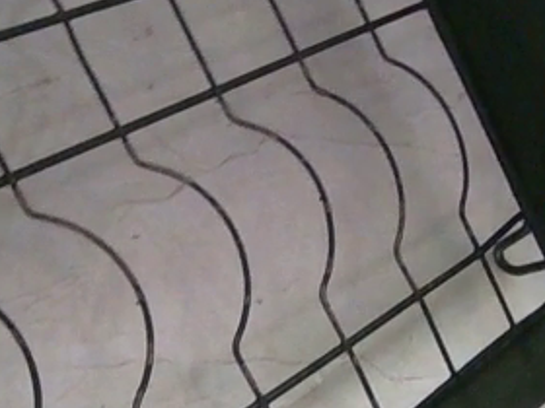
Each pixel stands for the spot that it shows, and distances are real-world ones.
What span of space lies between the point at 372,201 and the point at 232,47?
77mm

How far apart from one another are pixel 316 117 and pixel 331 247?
0.163 feet

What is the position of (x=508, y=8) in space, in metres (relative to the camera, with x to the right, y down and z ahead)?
(0.083, -0.068, 0.273)

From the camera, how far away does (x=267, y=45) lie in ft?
0.939

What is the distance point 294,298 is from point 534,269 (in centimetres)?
11.5

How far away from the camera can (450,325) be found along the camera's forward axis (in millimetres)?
297

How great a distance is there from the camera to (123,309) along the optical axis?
9.30 inches

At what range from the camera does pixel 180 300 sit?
0.246 m

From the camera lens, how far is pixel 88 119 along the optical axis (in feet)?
0.806

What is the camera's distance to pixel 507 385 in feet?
0.897

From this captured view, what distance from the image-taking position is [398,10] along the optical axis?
1.058ft

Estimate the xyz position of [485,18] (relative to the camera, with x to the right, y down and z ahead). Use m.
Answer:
(0.077, -0.067, 0.282)

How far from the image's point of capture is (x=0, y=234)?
8.82 inches

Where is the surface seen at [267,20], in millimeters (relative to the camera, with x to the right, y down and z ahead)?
(-2, -68, 289)

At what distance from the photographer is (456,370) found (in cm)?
29.2

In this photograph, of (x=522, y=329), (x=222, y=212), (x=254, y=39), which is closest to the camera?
(x=222, y=212)

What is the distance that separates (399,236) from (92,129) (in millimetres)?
123

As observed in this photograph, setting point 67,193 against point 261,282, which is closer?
point 67,193

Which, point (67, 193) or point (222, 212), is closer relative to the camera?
point (67, 193)

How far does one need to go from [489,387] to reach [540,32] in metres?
0.128

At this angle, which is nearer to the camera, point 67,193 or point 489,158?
point 67,193

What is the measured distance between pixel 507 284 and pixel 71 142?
18.4 centimetres

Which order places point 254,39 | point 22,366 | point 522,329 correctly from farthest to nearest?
point 522,329
point 254,39
point 22,366
